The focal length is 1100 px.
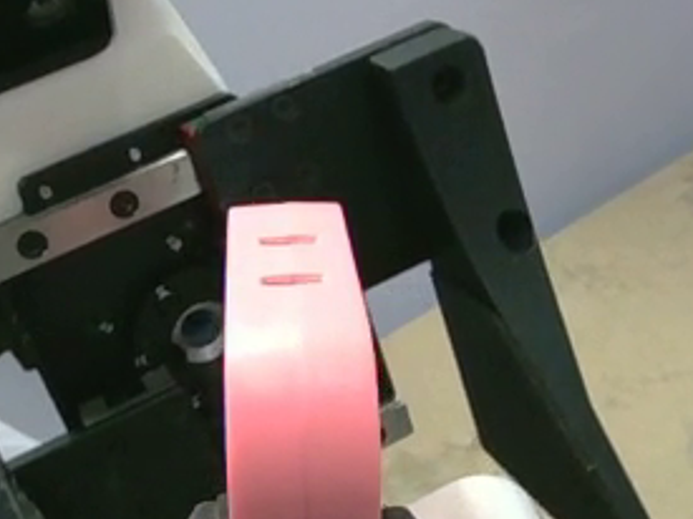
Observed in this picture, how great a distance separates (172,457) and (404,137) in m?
0.083

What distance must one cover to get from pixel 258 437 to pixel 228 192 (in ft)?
0.378

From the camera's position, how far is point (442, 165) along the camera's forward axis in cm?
22.1

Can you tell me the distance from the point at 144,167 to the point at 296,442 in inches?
4.83

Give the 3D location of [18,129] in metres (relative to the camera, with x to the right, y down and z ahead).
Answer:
(-0.066, -0.026, 0.220)

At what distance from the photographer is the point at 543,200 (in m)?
0.834

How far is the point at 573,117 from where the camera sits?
81.9 cm

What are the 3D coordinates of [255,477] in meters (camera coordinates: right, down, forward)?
(-0.010, 0.023, 0.114)

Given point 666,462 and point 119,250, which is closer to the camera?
point 119,250

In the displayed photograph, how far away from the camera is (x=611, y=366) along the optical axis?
0.650 meters

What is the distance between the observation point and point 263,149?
225mm

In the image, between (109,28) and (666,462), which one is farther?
(666,462)

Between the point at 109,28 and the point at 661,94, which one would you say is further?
the point at 661,94

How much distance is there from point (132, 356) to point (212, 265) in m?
0.026

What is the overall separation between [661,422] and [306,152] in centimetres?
41.5

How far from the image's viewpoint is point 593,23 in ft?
2.630

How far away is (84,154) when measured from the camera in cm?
22.6

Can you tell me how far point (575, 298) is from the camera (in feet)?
2.403

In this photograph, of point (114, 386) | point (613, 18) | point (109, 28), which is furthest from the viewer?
point (613, 18)

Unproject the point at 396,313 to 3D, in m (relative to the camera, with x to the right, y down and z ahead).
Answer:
(0.037, 0.041, 0.826)

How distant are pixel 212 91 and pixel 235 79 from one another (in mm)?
535

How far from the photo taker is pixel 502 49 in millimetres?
794

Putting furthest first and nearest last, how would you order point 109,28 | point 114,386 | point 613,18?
point 613,18, point 114,386, point 109,28
